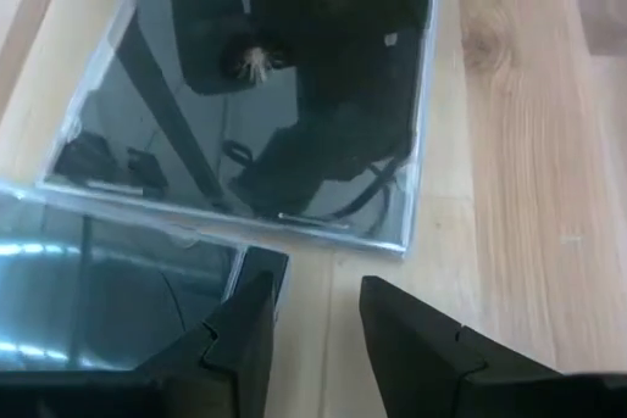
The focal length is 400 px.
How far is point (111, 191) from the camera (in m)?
0.128
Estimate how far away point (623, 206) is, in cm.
11.2
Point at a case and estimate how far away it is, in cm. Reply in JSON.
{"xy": [245, 122], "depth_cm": 13.2}
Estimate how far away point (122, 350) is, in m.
0.111
